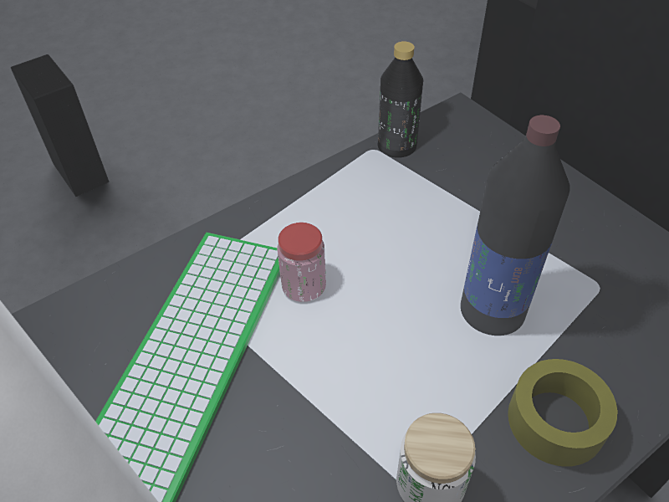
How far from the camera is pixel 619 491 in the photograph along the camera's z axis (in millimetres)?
1636

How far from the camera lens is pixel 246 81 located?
111.53 inches

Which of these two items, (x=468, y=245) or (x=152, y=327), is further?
(x=468, y=245)

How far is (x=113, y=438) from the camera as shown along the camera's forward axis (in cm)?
75.4

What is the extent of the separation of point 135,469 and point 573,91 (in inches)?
39.66

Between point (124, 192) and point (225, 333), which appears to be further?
point (124, 192)

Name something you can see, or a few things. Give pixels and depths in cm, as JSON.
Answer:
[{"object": "bottle", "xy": [515, 231], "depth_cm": 71.2}, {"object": "jar", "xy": [436, 459], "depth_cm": 64.4}, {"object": "keyboard", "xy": [189, 361], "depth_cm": 82.1}]

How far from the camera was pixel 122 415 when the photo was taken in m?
0.77

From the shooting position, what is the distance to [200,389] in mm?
798

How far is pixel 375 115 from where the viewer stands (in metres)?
2.66

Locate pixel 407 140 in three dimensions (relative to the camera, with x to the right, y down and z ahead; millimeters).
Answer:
(120, -182, 1075)

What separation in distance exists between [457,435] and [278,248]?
0.33 m

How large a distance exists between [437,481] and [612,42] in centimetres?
84.6

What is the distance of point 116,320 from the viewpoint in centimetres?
88.7

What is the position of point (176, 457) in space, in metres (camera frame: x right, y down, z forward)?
(-0.178, 0.233, 0.738)

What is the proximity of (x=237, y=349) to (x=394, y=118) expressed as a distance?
451 mm

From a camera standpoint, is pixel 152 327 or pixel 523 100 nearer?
pixel 152 327

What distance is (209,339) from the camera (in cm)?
84.6
